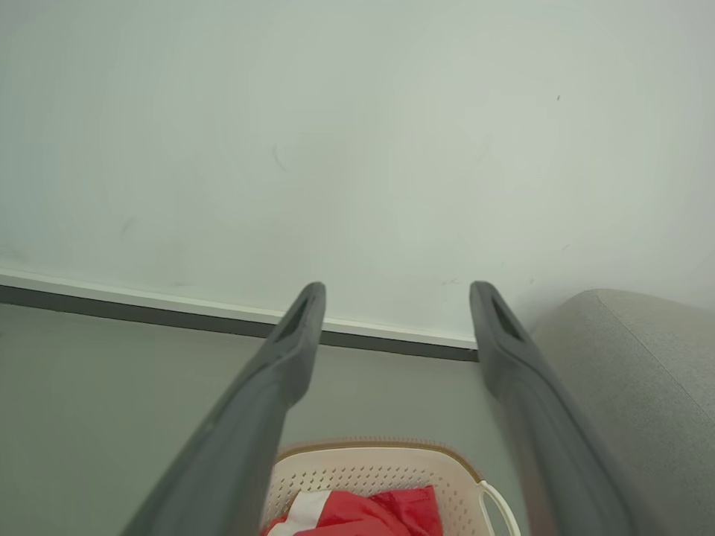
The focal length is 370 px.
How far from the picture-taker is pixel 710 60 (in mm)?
527

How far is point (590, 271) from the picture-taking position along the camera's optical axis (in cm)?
73.6

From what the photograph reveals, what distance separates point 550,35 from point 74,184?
70.9 cm

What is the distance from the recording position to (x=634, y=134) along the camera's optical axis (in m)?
0.585

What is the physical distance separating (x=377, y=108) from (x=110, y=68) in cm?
34.2

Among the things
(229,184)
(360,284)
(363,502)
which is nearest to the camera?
(363,502)

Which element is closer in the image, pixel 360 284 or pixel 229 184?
pixel 229 184

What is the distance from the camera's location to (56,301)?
2.069ft

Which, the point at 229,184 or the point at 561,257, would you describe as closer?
the point at 229,184

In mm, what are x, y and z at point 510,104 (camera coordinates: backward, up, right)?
(-544, 252, 235)

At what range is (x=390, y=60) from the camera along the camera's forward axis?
50.1cm

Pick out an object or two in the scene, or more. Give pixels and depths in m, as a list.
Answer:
- seat (698, 417): 0.401 m
- basket (372, 467): 0.464 m

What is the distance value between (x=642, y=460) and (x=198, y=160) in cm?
74.1

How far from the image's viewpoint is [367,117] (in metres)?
0.536

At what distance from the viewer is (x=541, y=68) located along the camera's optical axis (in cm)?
52.2

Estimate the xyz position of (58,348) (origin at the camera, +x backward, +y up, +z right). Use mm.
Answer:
(-592, -126, -468)

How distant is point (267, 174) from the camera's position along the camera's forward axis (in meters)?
0.566

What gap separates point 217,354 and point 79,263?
259 mm
